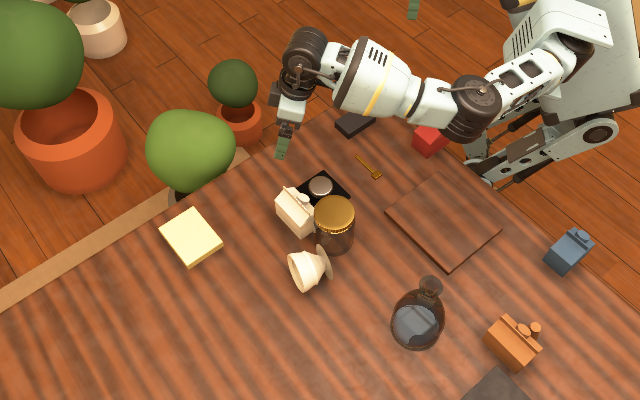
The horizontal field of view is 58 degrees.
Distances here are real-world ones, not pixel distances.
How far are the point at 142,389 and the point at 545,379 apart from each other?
2.763 feet

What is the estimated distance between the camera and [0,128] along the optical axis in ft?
8.32

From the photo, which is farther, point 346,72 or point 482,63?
point 482,63

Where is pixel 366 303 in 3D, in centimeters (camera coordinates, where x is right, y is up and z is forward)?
(10.5, -23.4, 130.2)

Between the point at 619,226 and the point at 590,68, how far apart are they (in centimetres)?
113.4

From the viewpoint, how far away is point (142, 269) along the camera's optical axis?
1.35 meters

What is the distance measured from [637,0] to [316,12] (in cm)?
151.8

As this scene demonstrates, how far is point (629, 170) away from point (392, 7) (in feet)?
4.53

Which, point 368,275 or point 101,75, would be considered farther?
point 101,75

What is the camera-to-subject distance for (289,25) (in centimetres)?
289.1

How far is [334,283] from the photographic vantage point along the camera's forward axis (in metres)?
1.33

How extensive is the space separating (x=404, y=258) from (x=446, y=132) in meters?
0.41

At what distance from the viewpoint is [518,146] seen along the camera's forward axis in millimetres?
1715

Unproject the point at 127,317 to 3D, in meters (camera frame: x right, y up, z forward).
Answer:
(-0.429, -0.262, 1.285)

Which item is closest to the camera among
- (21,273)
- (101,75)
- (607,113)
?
(607,113)

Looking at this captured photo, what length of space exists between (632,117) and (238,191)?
77.39 inches

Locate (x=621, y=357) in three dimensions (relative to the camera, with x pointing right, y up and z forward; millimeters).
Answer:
(645, -337, 1234)

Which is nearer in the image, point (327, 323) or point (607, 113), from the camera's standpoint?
point (327, 323)

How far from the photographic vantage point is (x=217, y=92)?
2.20 meters

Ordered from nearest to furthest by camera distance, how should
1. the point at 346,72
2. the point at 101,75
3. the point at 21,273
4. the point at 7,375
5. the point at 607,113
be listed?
the point at 346,72, the point at 7,375, the point at 607,113, the point at 21,273, the point at 101,75

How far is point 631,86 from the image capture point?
1388 millimetres

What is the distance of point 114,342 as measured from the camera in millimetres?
1254

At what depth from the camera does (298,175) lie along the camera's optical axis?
58.75 inches
